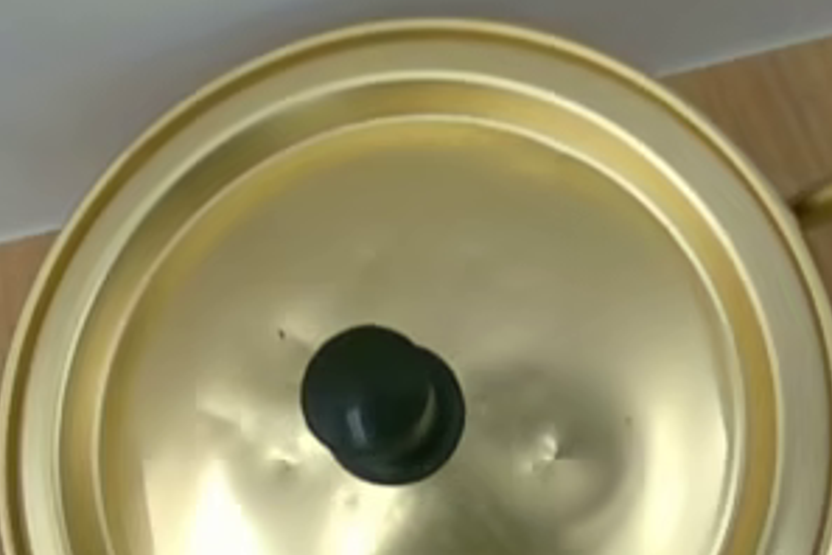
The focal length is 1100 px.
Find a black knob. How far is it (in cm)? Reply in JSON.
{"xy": [379, 399], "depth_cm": 18.7}
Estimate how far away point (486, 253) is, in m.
0.214
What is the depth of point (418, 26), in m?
0.226
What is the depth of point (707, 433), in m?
0.199
